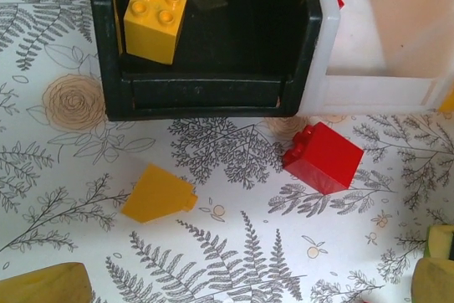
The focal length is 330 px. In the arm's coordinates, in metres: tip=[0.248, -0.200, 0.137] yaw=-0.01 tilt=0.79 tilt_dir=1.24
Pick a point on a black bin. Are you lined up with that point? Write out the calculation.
Black bin: pixel (208, 97)
Spot straight below the gripper: (191, 263)
Gap right in the image ≈ 0.002 m
Gap up in the image ≈ 0.097 m
Image right, in the arm's axes = (cos(yaw), sin(yaw)) = (cos(-0.01), sin(-0.01)) = (1.000, -0.010)
Image up, in the arm's axes = (-sin(yaw), cos(yaw)) = (0.010, 1.000)
Move = gap right × image right + gap up × image up = 0.002 × (1.000, -0.010) + 0.097 × (0.010, 1.000) = (0.003, 0.097) m
Target = tip + move = (0.248, -0.200) + (0.003, 0.097) = (0.251, -0.103) m
Length of the move = √(0.003² + 0.097²) = 0.097 m
Lined up (within 0.02 m)? 0.097 ≥ 0.02, so no
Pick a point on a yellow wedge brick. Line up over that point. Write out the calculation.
Yellow wedge brick: pixel (159, 196)
Spot straight below the gripper: (191, 263)
Gap right in the image ≈ -0.023 m
Gap up in the image ≈ 0.037 m
Image right, in the arm's axes = (cos(yaw), sin(yaw)) = (cos(-0.01), sin(-0.01)) = (1.000, -0.010)
Image up, in the arm's axes = (-sin(yaw), cos(yaw)) = (0.010, 1.000)
Move = gap right × image right + gap up × image up = -0.023 × (1.000, -0.010) + 0.037 × (0.010, 1.000) = (-0.023, 0.037) m
Target = tip + move = (0.248, -0.200) + (-0.023, 0.037) = (0.225, -0.163) m
Length of the move = √((-0.023)² + 0.037²) = 0.044 m
Already lined up (within 0.02 m)? 0.044 ≥ 0.02, so no
